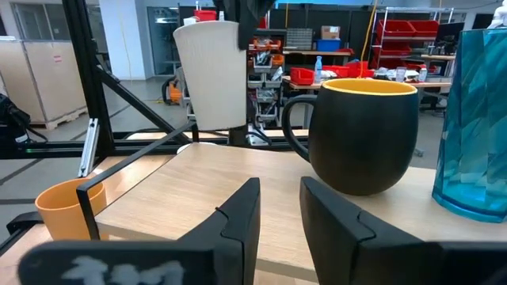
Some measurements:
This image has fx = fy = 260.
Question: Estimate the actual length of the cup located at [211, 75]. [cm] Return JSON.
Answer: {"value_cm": 11.2}

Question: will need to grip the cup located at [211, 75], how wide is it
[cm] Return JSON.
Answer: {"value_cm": 6.6}

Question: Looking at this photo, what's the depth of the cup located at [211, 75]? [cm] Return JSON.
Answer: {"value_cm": 26.7}

